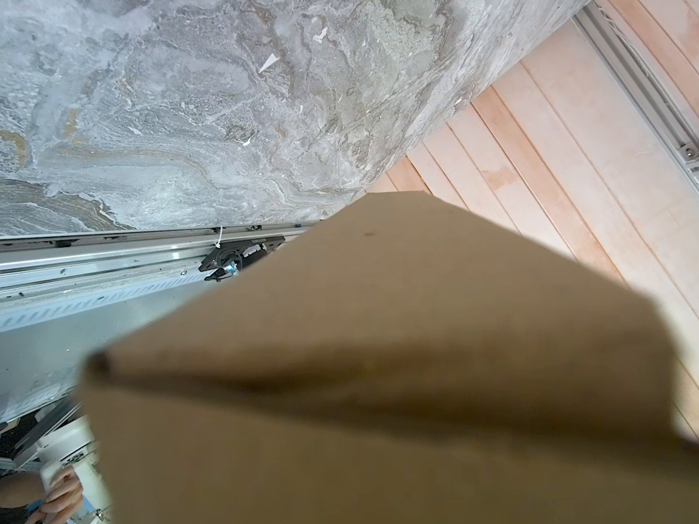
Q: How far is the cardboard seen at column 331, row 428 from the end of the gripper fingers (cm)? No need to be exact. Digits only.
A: 6
